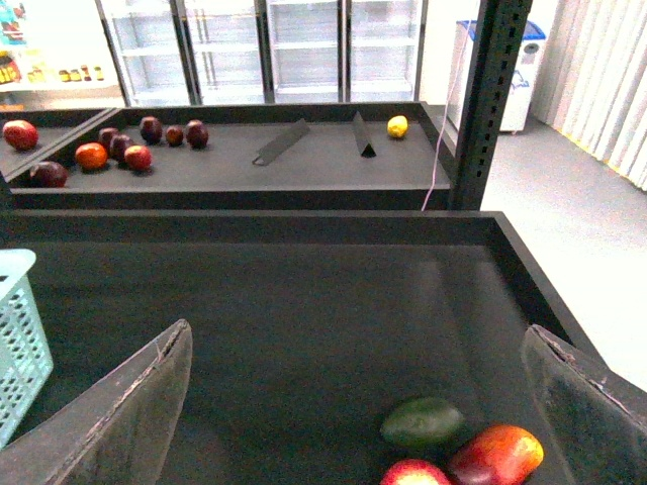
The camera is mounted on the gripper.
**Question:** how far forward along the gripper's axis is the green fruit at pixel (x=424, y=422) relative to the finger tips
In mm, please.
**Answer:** approx. 223 mm

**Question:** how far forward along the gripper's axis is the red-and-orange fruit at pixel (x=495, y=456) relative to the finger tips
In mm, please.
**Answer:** approx. 175 mm

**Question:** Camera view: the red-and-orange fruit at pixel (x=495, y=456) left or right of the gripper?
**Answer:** right

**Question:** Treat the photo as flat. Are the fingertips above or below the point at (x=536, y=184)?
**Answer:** below

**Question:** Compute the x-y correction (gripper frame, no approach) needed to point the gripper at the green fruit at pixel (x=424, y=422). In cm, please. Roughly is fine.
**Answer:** right: 11 cm and down: 34 cm

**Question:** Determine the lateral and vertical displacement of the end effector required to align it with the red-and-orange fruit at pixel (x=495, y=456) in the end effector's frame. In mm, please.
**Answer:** right: 171 mm and down: 327 mm

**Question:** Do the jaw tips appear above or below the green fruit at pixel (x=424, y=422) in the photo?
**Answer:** above

